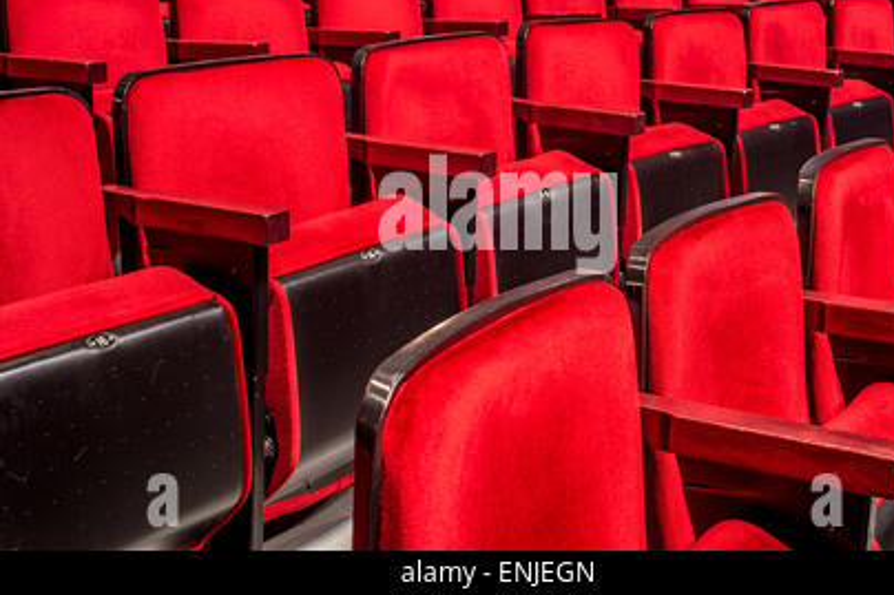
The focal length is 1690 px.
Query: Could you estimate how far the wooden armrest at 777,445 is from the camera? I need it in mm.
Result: 2074 mm, roughly.
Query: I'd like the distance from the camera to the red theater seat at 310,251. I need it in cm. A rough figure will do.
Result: Depth: 266 cm.
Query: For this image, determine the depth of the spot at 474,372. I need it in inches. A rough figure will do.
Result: The camera is 70 in from the spot at 474,372.
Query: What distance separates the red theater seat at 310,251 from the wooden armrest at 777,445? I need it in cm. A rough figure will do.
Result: Just about 90 cm.
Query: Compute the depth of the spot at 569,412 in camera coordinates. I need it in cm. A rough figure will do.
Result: 192 cm, roughly.
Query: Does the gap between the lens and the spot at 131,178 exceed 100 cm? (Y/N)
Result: Y.
